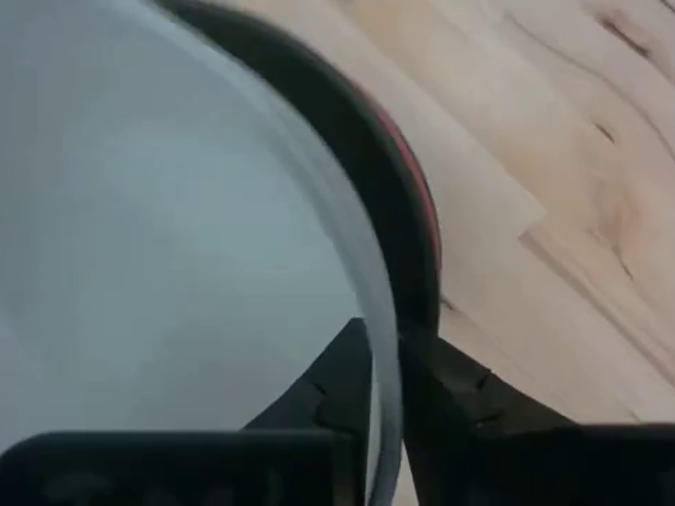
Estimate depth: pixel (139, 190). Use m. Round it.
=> It's about 0.13 meters away.
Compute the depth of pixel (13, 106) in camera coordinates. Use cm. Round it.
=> Maybe 12 centimeters.
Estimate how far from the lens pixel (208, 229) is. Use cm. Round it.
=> 13 centimeters, roughly.
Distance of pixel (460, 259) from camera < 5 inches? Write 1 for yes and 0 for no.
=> 0
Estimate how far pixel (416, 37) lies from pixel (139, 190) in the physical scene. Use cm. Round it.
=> Around 17 centimeters.
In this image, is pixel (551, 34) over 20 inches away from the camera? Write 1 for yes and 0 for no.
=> 0
